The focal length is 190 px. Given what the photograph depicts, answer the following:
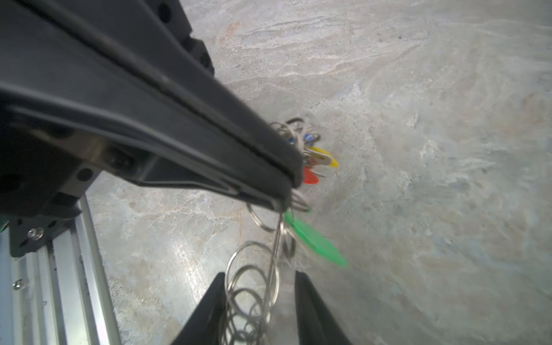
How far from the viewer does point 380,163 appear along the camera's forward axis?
214mm

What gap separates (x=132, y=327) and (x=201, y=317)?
0.184m

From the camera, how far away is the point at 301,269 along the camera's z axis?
7.29 inches

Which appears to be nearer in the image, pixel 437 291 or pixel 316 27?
pixel 437 291

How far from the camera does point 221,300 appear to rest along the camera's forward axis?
3.05 inches

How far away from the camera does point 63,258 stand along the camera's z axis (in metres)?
0.226

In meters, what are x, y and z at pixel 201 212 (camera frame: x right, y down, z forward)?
(-0.068, 0.043, 0.222)

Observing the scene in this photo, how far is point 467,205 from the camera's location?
186mm

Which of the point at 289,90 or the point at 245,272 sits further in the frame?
the point at 289,90

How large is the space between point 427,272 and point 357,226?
0.063 m

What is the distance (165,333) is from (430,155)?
0.316m

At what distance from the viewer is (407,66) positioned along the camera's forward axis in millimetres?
260

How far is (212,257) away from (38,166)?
16.1cm

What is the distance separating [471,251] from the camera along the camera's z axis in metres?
0.172

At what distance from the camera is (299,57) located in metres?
0.296

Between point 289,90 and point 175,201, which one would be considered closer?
point 175,201

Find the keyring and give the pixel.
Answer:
(254, 301)

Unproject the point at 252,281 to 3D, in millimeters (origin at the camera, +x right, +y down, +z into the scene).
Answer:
(-9, 98, 187)
